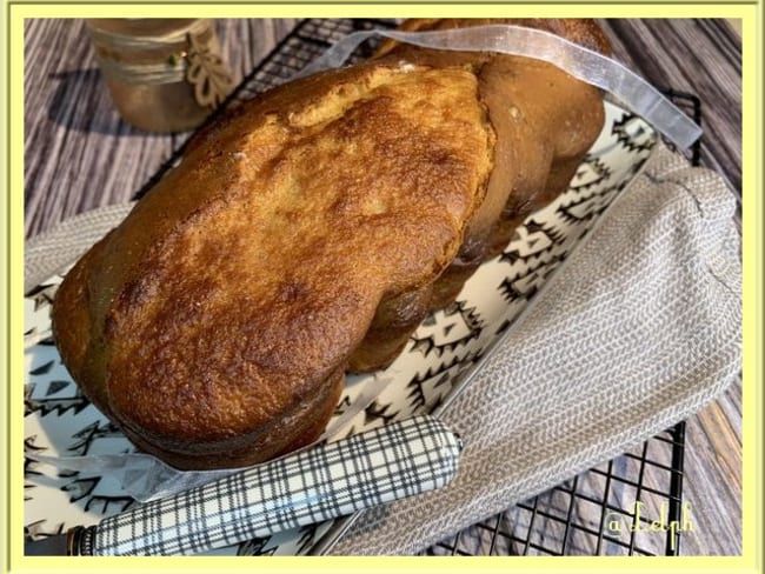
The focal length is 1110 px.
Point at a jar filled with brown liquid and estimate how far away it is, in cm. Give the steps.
Pixel: (161, 69)
Endpoints: (88, 32), (224, 99)
Apparent span = √((224 - 88)² + (99 - 32)²) = 152 px
Physical span ≈ 8.8 cm
Distance = focal length · physical span / apparent span = 1110 · 8.8 / 152 = 64.3 cm
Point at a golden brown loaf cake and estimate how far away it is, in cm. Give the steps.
Pixel: (312, 244)
Endpoints: (91, 399), (561, 74)
Apparent span = √((561 - 91)² + (399 - 74)²) = 571 px
Physical span ≈ 23.0 cm
Distance = focal length · physical span / apparent span = 1110 · 23.0 / 571 = 44.7 cm
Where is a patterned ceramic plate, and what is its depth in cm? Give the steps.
Pixel: (364, 395)
Endpoints: (25, 485), (656, 141)
Apparent span = √((656 - 25)² + (485 - 141)²) = 719 px
Physical span ≈ 33.1 cm
Distance = focal length · physical span / apparent span = 1110 · 33.1 / 719 = 51.1 cm
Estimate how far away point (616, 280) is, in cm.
53.6
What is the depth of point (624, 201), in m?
0.578
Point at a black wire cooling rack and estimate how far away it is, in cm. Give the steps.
Pixel: (578, 504)
Endpoints: (291, 33), (634, 551)
Apparent span = √((634 - 291)² + (551 - 33)²) = 621 px
Physical span ≈ 27.9 cm
Distance = focal length · physical span / apparent span = 1110 · 27.9 / 621 = 49.9 cm
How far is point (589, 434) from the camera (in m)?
0.491
